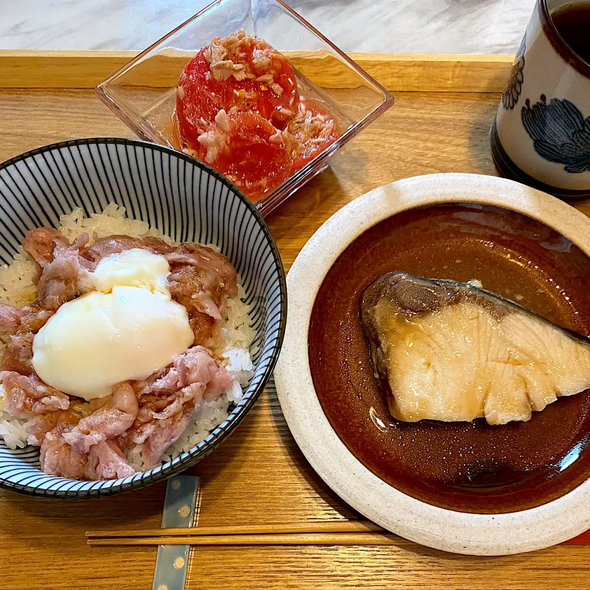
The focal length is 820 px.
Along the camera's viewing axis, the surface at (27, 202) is 40.7 cm out.
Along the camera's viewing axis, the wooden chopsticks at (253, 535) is 39.2 cm out.
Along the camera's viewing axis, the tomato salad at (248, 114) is 44.0 cm out.
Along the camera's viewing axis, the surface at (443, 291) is 42.6 cm out.
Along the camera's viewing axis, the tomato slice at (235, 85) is 44.9 cm out.
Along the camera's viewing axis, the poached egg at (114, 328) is 37.4 cm out.
